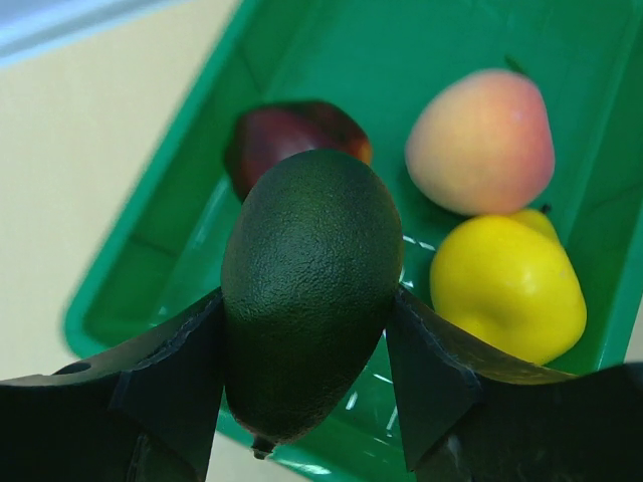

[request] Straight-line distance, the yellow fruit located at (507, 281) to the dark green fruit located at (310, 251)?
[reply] 110 mm
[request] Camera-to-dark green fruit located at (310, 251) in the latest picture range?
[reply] 98 mm
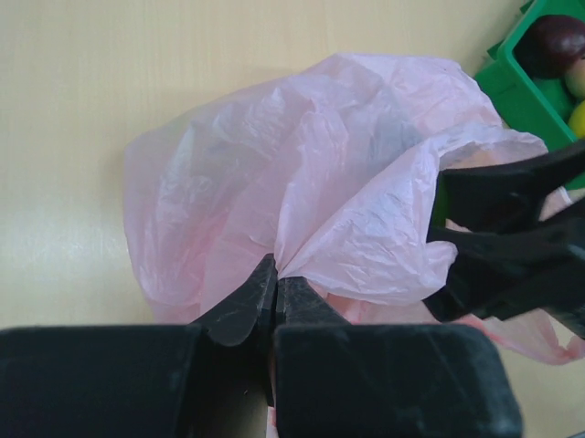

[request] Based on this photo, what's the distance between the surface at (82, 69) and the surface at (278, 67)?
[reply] 178 mm
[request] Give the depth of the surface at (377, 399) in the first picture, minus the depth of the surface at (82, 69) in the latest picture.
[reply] -246 mm
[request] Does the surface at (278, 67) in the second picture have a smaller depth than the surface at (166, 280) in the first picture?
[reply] no
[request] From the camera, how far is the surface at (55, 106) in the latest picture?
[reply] 282 mm
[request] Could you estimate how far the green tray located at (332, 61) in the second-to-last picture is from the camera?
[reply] 285 mm
